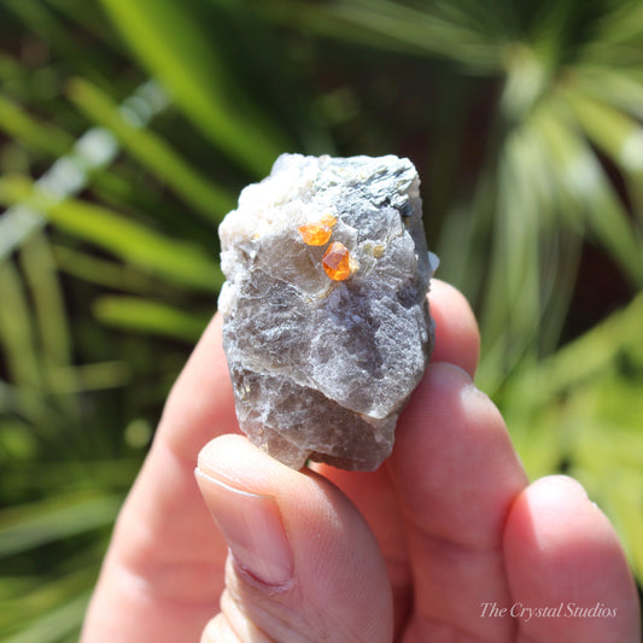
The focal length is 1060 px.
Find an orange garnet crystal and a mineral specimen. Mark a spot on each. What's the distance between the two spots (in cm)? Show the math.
Orange garnet crystal: at (317, 231), depth ≈ 12.4 cm
Mineral specimen: at (327, 307), depth ≈ 12.5 cm
Difference across the image ≈ 0.9 cm
Depth difference = 12.5 − 12.4 = 0.1 cm
Distance = √(difference across the image² + depth difference²) = √(0.9² + 0.1²) = 0.9 cm
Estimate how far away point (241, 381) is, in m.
0.128
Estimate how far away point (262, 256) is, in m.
0.126
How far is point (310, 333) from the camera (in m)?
0.125
